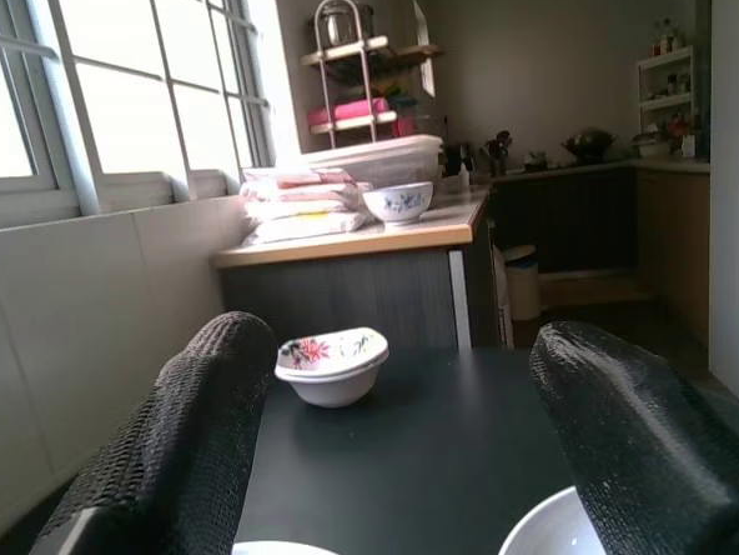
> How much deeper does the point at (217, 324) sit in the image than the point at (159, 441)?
It's 3.0 centimeters farther away.
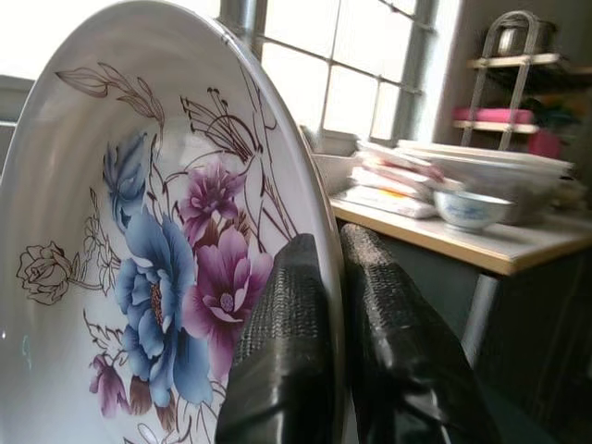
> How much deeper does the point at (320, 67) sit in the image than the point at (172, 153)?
It's 75.1 centimeters farther away.
